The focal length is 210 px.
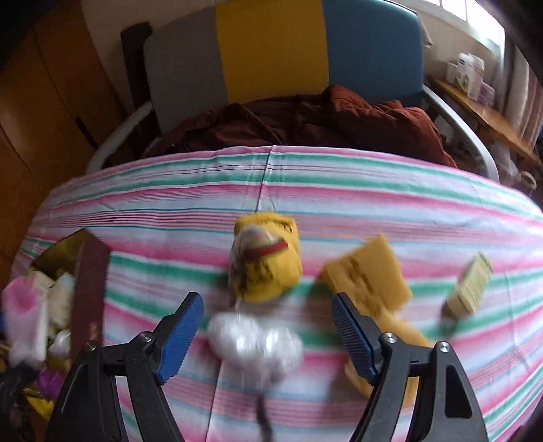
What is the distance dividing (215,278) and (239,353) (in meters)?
0.086

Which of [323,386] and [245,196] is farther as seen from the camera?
[245,196]

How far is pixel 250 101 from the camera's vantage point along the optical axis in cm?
66.8

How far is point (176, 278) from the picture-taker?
20.1cm

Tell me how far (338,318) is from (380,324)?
61mm

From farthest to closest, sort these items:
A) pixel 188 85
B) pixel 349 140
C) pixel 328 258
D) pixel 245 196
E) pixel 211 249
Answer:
1. pixel 188 85
2. pixel 349 140
3. pixel 245 196
4. pixel 211 249
5. pixel 328 258

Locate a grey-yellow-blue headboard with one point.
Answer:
[271, 47]

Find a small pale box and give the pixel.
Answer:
(469, 289)

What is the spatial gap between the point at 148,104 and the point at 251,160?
2.702 feet

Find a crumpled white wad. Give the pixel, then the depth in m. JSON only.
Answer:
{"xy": [255, 343], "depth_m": 0.128}

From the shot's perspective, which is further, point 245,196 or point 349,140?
point 349,140

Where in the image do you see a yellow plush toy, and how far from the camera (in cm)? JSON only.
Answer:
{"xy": [267, 258], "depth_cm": 14.6}

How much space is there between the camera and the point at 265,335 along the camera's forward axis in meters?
0.133

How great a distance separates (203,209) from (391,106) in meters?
0.580

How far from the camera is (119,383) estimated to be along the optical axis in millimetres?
141

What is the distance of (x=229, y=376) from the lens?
145 millimetres

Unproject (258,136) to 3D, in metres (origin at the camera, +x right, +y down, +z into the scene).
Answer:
(-0.022, -0.249, 0.475)

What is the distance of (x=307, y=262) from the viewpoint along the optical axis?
7.65 inches

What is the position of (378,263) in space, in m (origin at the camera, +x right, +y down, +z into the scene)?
(0.090, 0.021, 0.150)

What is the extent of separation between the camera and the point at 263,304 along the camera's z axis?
0.585ft

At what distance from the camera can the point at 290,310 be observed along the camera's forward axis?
0.173m
